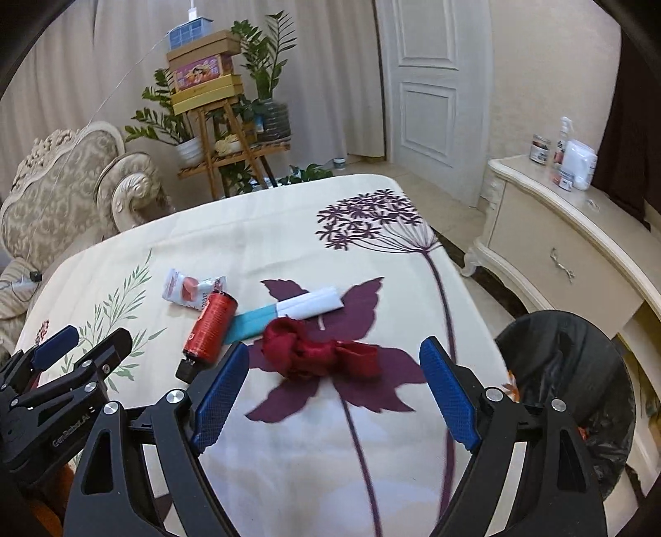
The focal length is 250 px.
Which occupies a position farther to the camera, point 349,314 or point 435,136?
point 435,136

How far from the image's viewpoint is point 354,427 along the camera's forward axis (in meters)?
0.12

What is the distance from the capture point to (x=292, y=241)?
0.24m

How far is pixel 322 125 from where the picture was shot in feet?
5.40

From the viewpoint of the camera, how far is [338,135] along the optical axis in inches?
68.28

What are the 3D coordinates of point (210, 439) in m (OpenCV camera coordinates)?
(-0.041, 0.054, 0.064)

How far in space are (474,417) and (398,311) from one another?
0.11m

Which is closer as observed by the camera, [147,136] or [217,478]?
[217,478]

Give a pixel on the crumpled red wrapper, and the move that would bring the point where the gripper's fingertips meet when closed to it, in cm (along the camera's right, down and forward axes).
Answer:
(320,355), offset (-0.9, 0.6, 0.5)

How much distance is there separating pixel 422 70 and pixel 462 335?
5.728 ft

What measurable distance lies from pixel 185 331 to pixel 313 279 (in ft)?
0.38

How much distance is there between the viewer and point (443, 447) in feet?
0.34

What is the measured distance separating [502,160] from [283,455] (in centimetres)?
94.1

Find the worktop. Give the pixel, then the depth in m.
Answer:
(256, 231), 0.264 m

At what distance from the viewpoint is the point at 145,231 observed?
1.060 feet

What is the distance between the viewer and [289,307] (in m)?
0.17

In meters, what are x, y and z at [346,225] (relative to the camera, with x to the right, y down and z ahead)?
(0.013, -0.052, 0.251)

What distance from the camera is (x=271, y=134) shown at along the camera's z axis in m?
1.00
